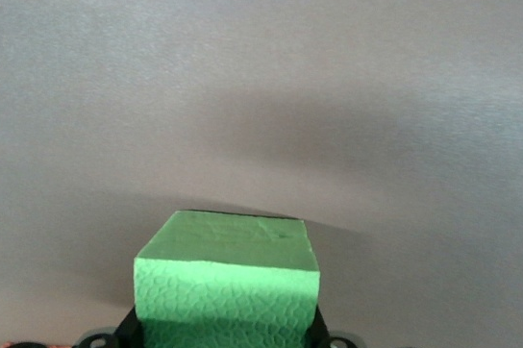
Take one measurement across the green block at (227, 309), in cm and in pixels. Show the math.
True size ≈ 6.0 cm
Opposite edges: (136, 309), (314, 309)
Apparent size = 314 - 136 = 178 px
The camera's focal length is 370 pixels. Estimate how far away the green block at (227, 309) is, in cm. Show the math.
Depth = focal length · true size / apparent size = 370 · 6.0 / 178 = 12.5 cm
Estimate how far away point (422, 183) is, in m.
0.170
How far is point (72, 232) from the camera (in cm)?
18.6
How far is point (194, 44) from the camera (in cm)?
16.1
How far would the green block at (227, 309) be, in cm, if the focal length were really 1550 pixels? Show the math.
Depth = focal length · true size / apparent size = 1550 · 6.0 / 178 = 52.2 cm
